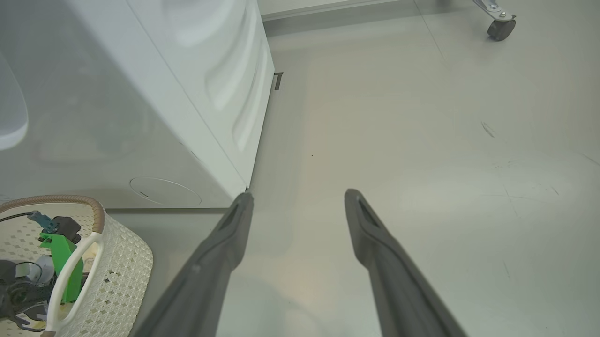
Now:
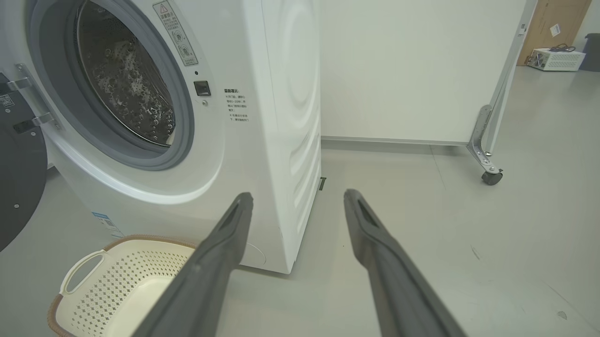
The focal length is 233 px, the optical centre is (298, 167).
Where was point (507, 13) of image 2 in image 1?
out of view
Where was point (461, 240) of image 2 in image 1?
[467, 116]
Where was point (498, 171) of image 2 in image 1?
[511, 17]
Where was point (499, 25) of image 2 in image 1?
out of view
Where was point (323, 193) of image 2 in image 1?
[281, 92]
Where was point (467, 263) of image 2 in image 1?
[477, 144]
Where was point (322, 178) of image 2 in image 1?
[277, 73]
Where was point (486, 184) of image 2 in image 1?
[494, 40]
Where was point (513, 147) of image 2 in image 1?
out of view
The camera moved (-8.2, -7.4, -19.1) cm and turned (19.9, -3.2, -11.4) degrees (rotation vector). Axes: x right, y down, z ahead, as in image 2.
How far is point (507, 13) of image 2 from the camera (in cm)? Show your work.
Same point in image 1: out of view, so can't triangulate
Depth by eye: about 68.1 cm
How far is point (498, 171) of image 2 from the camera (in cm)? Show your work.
Same point in image 1: (511, 17)
Lens distortion: too large to triangulate
Depth by eye: about 79.0 cm
